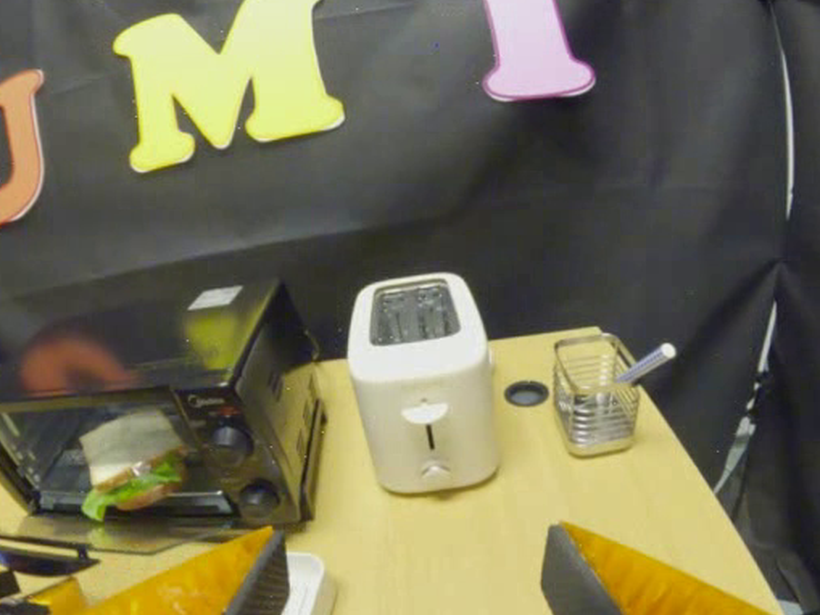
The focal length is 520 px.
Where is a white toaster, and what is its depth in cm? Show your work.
Position in the image: (421, 359)
Edges: (355, 392), (494, 374)
Size in the image = √((494 − 355)² + (392 − 374)²) = 140 px
True size ≈ 11.8 cm
Depth = focal length × true size ÷ size in the image = 520 × 11.8 ÷ 140 = 43.8 cm
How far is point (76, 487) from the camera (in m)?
0.487
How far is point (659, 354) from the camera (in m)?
0.388
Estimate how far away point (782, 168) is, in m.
0.614
